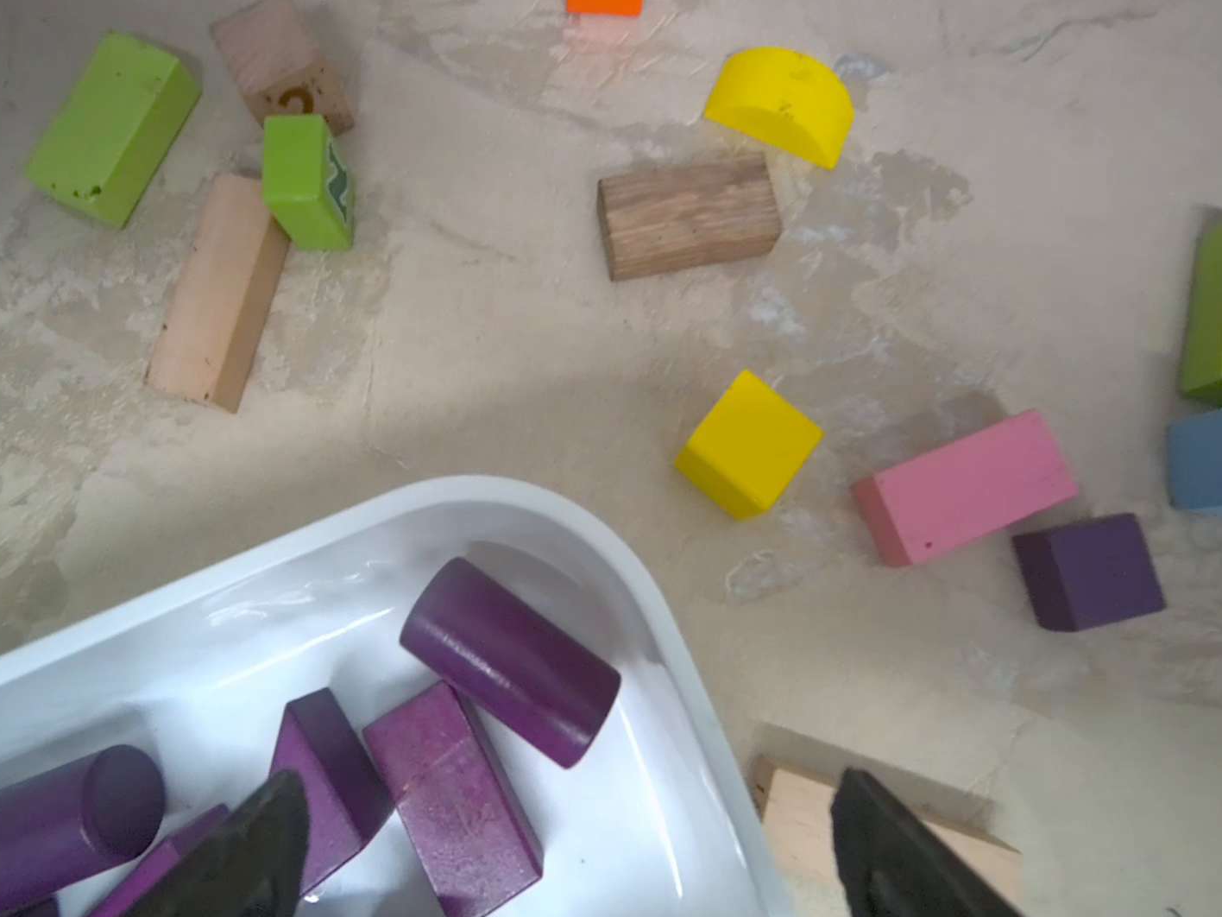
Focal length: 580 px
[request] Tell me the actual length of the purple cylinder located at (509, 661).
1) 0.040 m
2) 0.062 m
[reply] 2
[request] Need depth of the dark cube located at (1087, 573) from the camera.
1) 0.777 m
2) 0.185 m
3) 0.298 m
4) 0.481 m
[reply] 2
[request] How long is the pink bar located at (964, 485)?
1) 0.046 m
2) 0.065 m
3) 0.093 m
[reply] 2
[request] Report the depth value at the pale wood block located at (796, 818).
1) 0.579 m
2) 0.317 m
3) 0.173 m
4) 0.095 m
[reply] 3
